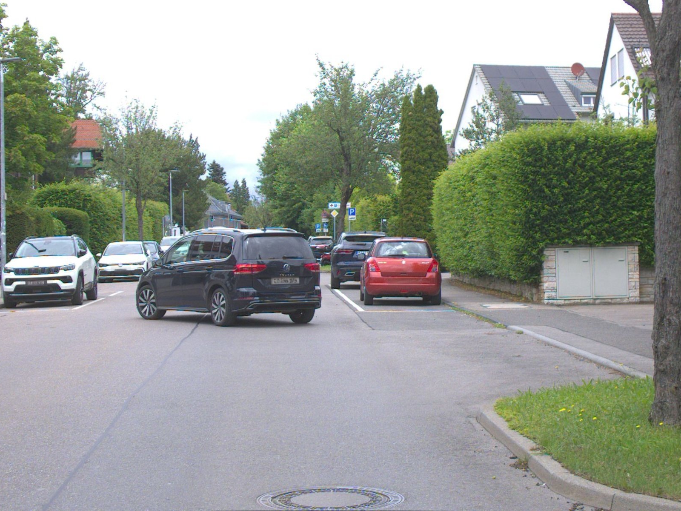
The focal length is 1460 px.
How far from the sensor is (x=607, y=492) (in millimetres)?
8132

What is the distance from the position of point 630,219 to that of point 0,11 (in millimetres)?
30148

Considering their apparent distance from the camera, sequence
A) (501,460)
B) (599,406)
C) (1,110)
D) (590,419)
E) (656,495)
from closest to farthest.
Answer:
1. (656,495)
2. (501,460)
3. (590,419)
4. (599,406)
5. (1,110)

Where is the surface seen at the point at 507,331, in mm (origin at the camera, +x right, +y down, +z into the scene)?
(2591, 1175, 22691)

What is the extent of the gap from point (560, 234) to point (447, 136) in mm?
29369

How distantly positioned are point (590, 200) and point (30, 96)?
26669 millimetres

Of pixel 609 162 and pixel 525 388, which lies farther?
pixel 609 162

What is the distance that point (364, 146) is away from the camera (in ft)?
205

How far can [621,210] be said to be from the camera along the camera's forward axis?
30815mm

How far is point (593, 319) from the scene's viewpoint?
83.6 ft

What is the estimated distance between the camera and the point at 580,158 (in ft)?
101

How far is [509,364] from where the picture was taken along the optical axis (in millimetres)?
17119

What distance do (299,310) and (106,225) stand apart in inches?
2040

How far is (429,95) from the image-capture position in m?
60.1

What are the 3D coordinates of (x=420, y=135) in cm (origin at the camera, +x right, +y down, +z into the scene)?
(329, -488, 5989)

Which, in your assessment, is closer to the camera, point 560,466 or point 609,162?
point 560,466

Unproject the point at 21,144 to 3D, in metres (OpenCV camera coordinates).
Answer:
(-11.84, -4.10, 53.86)

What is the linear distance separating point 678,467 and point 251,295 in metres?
15.8

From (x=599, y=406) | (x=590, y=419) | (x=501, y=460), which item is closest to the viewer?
(x=501, y=460)

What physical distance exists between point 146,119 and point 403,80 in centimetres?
1125

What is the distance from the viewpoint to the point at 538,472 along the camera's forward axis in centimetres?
938

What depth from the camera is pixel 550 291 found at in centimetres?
3134

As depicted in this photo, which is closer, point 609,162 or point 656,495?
point 656,495
